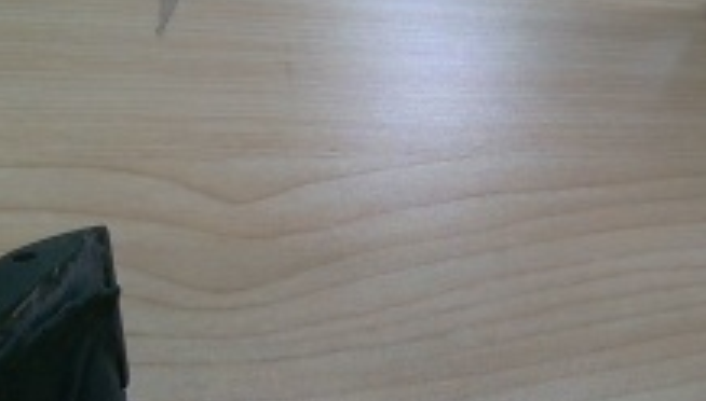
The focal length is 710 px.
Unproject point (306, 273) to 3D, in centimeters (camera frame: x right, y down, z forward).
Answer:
(-1.0, 1.7, 16.1)

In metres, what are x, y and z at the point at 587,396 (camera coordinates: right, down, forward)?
(0.051, 0.042, 0.146)

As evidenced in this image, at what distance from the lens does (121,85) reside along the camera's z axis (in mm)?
203

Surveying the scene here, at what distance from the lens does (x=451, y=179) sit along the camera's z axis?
0.189 meters

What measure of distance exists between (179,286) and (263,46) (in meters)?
0.096

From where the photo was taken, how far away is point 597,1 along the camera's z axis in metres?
0.270

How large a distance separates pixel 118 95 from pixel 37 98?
0.020m

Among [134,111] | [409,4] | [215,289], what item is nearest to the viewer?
[215,289]

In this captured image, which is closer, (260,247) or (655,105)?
(260,247)

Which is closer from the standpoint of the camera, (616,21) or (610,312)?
(610,312)

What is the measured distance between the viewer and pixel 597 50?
245 mm

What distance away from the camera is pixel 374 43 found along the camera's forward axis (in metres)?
0.233

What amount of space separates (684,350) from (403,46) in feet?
0.422

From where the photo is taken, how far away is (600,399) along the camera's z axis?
0.146m

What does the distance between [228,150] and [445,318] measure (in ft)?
0.242

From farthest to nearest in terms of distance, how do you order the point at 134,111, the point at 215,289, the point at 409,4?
1. the point at 409,4
2. the point at 134,111
3. the point at 215,289

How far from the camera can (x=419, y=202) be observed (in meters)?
0.182

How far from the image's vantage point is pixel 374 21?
0.242 metres

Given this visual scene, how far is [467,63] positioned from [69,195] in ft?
0.420

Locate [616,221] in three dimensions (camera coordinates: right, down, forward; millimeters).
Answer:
(71, 6, 185)

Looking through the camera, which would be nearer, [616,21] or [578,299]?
[578,299]

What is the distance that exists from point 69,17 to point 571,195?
0.521 ft

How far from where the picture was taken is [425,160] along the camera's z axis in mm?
194
